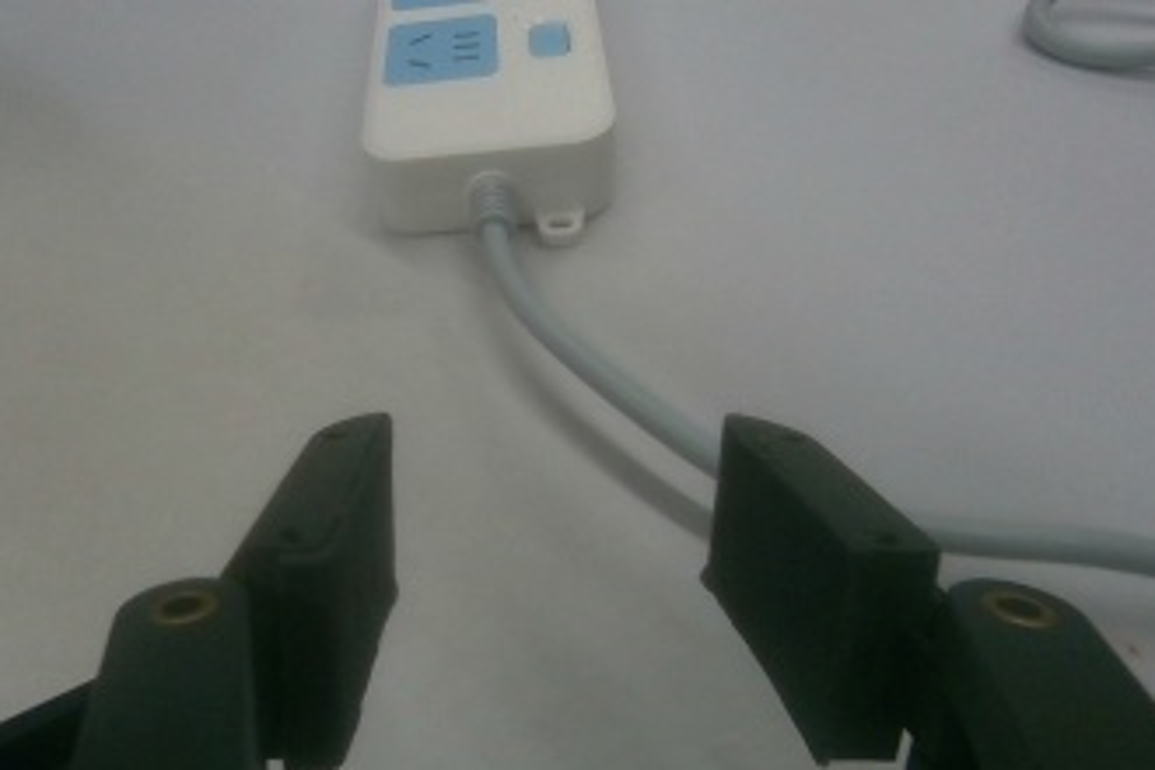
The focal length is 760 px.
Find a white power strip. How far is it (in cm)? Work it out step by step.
Location: (488, 92)
Endpoints: (365, 122), (614, 122)
Size in pixels = 614 − 365 = 249 px
Physical size ≈ 6.9 cm
Distance = focal length × physical size ÷ size in pixels = 760 × 6.9 ÷ 249 = 21.1 cm
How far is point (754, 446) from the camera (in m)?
0.090
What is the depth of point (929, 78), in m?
0.244
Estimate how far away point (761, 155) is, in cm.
23.2
